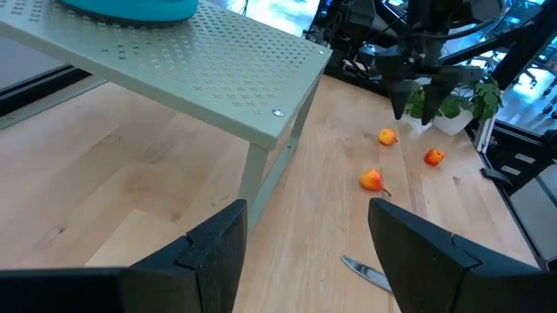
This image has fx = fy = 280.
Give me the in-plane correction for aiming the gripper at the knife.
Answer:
Right: 8.8 centimetres, down: 16.6 centimetres
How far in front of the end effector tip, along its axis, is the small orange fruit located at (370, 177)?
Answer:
Approximately 27.3 centimetres
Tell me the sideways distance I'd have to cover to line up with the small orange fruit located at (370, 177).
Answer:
Right: 11.7 centimetres
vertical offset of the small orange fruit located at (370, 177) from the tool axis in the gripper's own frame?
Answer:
Down: 10.6 centimetres
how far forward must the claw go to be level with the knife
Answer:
Approximately 14.7 centimetres
